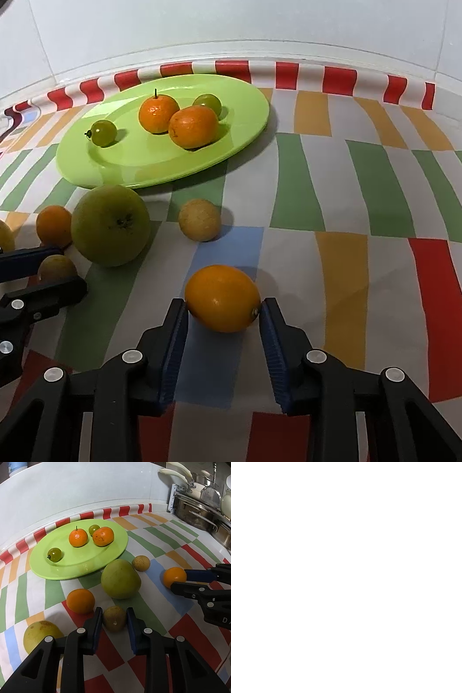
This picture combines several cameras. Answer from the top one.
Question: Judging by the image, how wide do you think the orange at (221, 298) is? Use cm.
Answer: 3.4 centimetres

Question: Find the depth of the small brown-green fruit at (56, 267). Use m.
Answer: 0.136 metres

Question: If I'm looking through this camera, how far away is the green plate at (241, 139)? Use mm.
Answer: 203 millimetres

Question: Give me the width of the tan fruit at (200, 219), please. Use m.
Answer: 0.026 metres

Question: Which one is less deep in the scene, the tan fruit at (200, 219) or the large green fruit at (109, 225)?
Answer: the large green fruit

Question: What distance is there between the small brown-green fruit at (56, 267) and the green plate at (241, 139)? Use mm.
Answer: 161 millimetres

